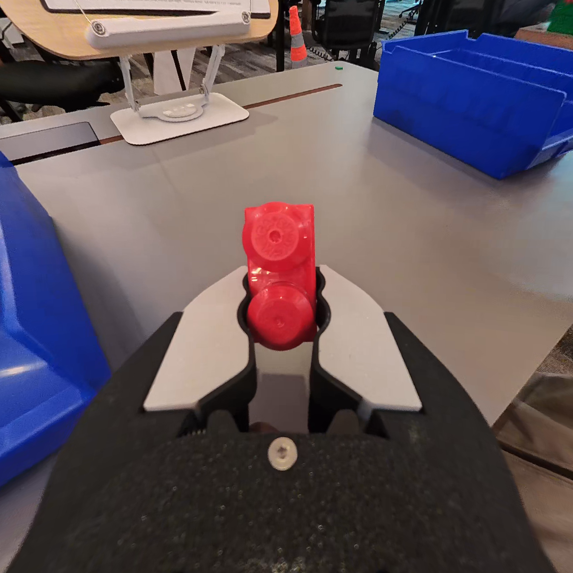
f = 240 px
the point at <503, 235>–the point at <269, 220> distance (inches)	12.3
closer: the point at <429, 16> or the point at <269, 220>	point at <269, 220>
range the point at <352, 335> to the point at <397, 62> (inches)	19.6
camera depth of the point at <397, 62> (inches)	14.9
the point at <503, 235> depth (inches)	10.7
front-most of the point at <352, 335>, the point at <544, 184>	point at <352, 335>
